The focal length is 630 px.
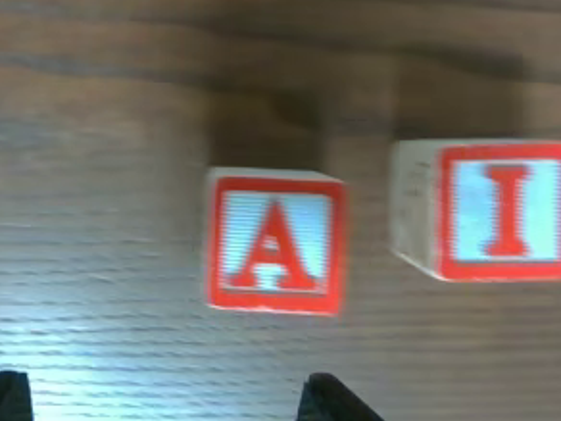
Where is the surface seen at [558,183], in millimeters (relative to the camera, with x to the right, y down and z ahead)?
(57, -6, 144)

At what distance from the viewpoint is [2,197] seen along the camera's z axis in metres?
0.158

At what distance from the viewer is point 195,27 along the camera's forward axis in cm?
15.9

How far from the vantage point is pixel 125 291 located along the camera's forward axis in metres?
0.165

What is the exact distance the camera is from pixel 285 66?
0.163 metres

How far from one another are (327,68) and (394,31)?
0.019 metres

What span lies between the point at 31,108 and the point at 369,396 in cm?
11.9

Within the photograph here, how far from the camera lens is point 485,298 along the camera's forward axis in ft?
0.585

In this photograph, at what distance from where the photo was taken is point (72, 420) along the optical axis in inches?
6.61

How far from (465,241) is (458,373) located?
0.053 metres

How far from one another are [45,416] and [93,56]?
0.100m

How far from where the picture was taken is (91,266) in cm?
16.3

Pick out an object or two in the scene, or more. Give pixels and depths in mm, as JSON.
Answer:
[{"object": "block", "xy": [273, 243], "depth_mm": 137}]

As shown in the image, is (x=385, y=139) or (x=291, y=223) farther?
(x=385, y=139)

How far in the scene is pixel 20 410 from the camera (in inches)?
3.42

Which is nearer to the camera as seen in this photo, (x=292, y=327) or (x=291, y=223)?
(x=291, y=223)

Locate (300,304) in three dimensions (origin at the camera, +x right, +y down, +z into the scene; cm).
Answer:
(0.4, 2.0, 13.9)
